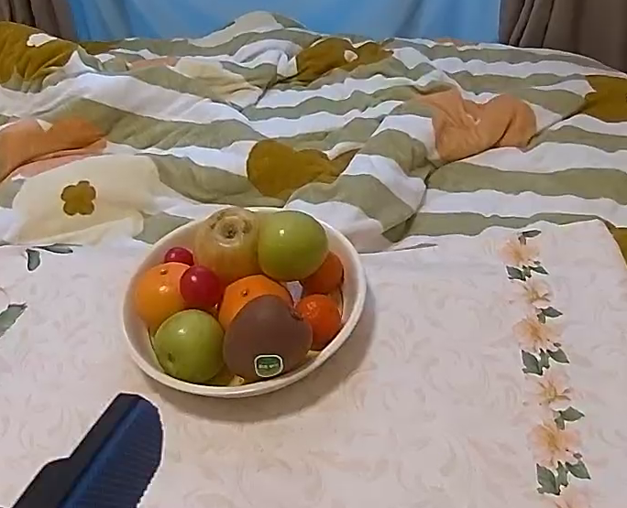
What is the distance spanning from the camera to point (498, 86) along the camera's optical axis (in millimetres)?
1116

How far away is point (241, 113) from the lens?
1.049 metres

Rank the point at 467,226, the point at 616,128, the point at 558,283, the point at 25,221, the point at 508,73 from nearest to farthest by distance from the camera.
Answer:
the point at 558,283 < the point at 467,226 < the point at 25,221 < the point at 616,128 < the point at 508,73

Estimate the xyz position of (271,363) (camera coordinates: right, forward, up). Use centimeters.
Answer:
(-2.8, 36.4, -7.2)

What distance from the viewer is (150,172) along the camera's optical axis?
0.917 meters

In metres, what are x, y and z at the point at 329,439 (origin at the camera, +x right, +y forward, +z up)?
(0.009, 0.372, -0.127)

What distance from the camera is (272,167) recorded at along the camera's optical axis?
2.919 ft

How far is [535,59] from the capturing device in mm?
1209

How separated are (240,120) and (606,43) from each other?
1.045 meters

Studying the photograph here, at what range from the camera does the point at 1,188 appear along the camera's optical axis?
96.7cm

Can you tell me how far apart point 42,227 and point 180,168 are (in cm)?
25.9

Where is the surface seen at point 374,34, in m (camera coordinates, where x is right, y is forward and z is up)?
(0.168, 1.578, 0.653)

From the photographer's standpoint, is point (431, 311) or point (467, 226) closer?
point (431, 311)

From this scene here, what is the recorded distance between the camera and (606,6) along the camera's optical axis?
4.134 ft

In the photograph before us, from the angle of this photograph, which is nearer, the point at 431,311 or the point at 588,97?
the point at 431,311

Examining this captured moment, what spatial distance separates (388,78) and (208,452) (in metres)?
0.945

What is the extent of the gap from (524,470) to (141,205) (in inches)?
29.20

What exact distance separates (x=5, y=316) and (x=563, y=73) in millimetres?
1174

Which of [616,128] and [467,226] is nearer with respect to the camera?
[467,226]

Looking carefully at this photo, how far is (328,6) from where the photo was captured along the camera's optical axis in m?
1.539

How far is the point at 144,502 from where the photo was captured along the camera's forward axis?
346 millimetres

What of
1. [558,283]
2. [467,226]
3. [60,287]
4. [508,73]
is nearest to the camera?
[558,283]

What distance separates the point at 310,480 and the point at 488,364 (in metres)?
0.158
